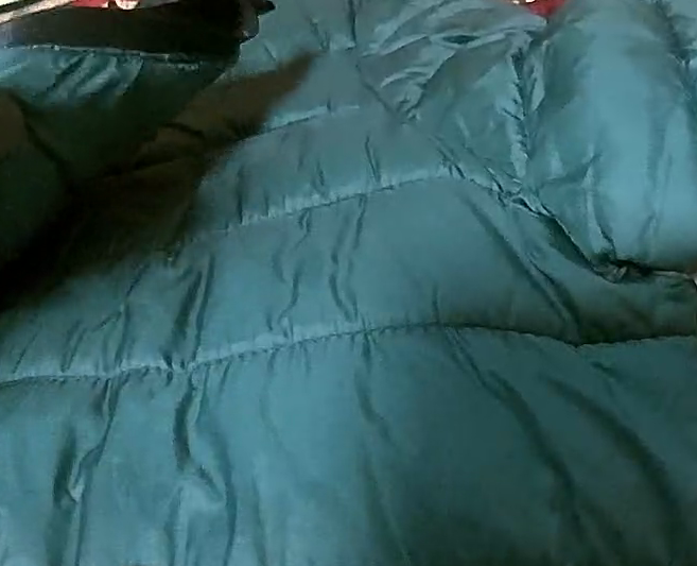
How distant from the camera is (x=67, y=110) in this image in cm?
14.8

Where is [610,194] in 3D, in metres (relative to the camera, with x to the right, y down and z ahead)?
(0.054, -0.020, 0.129)

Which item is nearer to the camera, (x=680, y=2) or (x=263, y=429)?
(x=263, y=429)

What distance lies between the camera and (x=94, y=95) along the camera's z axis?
15.1cm

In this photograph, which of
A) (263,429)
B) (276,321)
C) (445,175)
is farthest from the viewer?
(445,175)

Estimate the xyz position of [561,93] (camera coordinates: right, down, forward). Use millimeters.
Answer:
(50, -47, 148)

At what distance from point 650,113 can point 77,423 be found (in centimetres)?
14.3

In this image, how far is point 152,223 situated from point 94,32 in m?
0.062

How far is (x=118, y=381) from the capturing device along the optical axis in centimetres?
13.9

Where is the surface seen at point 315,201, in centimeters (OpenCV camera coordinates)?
(-0.9, -2.2, 17.3)

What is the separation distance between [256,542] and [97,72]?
116 mm

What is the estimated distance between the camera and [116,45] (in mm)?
151

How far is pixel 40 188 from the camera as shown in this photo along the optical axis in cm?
15.6

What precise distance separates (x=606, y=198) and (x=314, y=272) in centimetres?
6.6

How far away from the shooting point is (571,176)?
0.138m

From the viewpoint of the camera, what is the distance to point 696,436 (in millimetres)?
103

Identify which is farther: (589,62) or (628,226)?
(589,62)

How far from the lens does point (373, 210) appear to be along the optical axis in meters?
0.161

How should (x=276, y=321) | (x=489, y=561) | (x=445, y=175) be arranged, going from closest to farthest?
(x=489, y=561)
(x=276, y=321)
(x=445, y=175)

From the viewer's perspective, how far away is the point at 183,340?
14.5 cm

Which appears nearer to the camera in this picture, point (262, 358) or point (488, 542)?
point (488, 542)

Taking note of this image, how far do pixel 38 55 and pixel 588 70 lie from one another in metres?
0.131

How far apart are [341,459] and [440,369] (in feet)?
0.084
